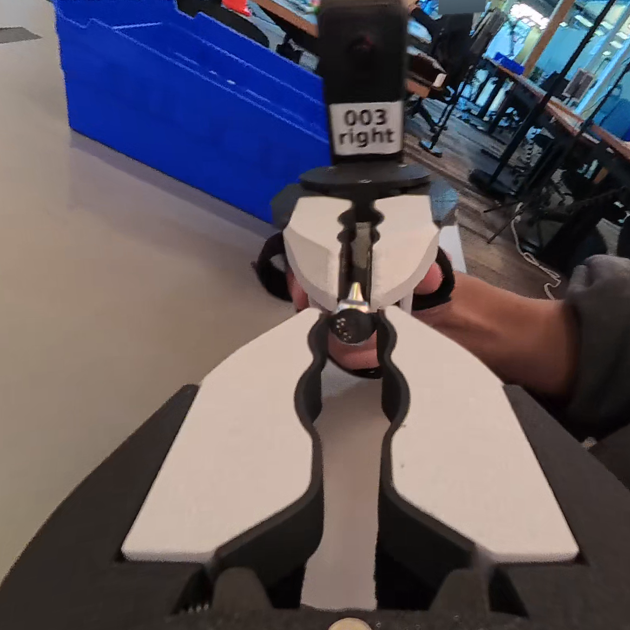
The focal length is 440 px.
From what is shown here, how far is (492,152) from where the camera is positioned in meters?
4.93

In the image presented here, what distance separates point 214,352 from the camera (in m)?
0.30

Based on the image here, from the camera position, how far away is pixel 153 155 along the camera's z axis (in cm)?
43.9

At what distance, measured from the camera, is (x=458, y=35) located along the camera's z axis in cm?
335.4

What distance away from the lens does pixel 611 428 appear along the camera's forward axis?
382 millimetres

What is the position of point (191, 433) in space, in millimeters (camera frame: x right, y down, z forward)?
(-23, 23, 83)

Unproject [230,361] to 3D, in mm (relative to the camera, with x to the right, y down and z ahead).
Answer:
(-19, 11, 103)

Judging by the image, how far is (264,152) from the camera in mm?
407

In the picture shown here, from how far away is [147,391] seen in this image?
260 mm

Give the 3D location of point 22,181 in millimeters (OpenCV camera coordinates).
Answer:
(-217, -98, 361)

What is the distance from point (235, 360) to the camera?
104 millimetres

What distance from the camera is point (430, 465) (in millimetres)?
72

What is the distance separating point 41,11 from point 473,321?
2.263 ft
